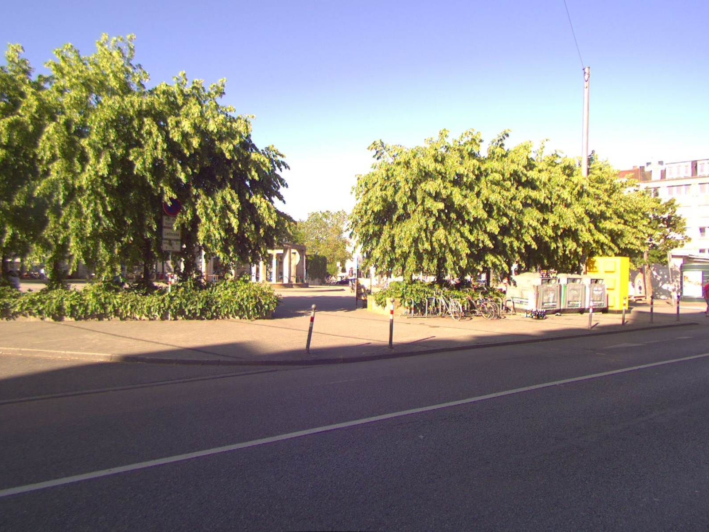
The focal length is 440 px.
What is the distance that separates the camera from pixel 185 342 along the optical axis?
9003 mm

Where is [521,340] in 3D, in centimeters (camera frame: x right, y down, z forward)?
(420, 181, 1128)

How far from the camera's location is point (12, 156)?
11.4 meters

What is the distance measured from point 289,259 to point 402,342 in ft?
104

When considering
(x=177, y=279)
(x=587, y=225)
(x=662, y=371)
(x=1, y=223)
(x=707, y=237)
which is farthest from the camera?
(x=707, y=237)

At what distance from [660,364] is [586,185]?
1329 centimetres

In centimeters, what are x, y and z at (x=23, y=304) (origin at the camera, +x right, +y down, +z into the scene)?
(-938, 104, 1188)

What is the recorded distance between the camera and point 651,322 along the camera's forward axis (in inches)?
610

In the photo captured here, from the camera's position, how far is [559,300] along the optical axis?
711 inches

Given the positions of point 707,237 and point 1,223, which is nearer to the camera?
point 1,223

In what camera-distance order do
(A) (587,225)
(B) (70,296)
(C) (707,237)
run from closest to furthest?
(B) (70,296), (A) (587,225), (C) (707,237)

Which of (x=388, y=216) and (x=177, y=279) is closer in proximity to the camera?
(x=177, y=279)

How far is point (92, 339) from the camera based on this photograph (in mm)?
8960

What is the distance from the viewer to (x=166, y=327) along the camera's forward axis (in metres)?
10.9

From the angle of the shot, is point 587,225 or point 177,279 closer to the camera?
point 177,279

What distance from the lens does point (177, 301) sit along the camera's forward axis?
13.1 metres

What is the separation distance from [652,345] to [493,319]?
4.93 m

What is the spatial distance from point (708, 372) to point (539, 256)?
14259 millimetres

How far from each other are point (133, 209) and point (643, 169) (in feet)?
277

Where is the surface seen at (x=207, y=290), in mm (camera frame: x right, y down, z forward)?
(-4823, 764, 14006)

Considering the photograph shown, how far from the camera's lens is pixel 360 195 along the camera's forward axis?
16.4 m

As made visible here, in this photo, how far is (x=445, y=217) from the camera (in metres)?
17.7

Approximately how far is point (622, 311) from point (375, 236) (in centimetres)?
1077
